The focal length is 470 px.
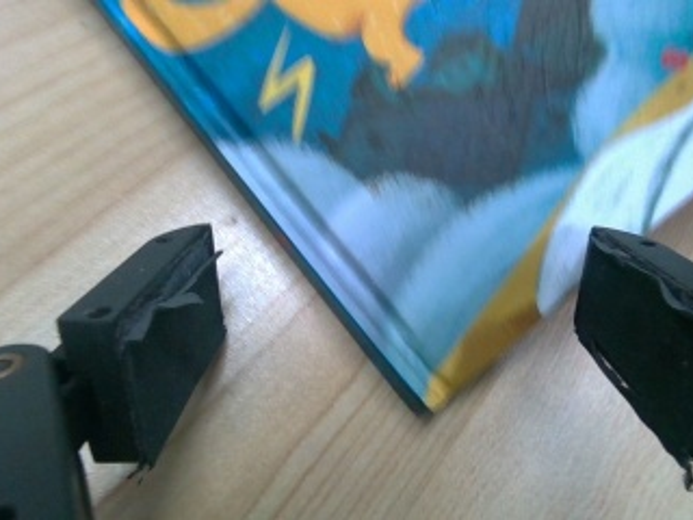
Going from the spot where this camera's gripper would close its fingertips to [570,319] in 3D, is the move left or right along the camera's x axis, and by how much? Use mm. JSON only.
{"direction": "right", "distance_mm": 40}

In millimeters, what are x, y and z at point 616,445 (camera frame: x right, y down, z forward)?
(63, 43, 106)

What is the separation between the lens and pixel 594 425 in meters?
0.107

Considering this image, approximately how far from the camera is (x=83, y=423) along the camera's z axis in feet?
0.205

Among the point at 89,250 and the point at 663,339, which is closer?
the point at 663,339

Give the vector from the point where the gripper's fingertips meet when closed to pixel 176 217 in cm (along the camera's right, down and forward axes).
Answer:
(-5.5, -1.2, 0.1)

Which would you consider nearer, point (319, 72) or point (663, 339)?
point (663, 339)

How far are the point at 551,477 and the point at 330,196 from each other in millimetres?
79

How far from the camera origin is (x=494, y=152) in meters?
0.110

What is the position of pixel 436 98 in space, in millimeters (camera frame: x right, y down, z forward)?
(22, -40, 114)

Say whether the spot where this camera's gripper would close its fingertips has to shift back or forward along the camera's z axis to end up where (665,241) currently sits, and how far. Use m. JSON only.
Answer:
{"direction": "forward", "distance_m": 0.023}

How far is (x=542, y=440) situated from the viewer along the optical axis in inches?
4.08

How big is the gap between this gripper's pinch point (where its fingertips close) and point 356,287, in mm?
19

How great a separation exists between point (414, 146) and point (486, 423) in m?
0.065

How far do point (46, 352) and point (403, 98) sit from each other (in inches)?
3.49

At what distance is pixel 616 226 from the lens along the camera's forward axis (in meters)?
0.107

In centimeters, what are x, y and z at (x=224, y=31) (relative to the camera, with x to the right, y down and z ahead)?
(-3.0, -5.7, 11.8)

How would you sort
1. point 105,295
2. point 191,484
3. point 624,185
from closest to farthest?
1. point 105,295
2. point 191,484
3. point 624,185

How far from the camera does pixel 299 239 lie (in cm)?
10.2

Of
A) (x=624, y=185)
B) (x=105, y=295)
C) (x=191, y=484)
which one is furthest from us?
(x=624, y=185)

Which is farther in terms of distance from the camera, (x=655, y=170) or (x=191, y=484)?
(x=655, y=170)

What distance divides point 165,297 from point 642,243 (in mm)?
82

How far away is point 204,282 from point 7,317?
0.149 ft

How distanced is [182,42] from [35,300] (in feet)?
0.228

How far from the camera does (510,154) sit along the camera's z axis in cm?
11.0

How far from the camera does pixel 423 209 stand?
0.104 meters

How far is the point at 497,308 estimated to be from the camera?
0.098 m
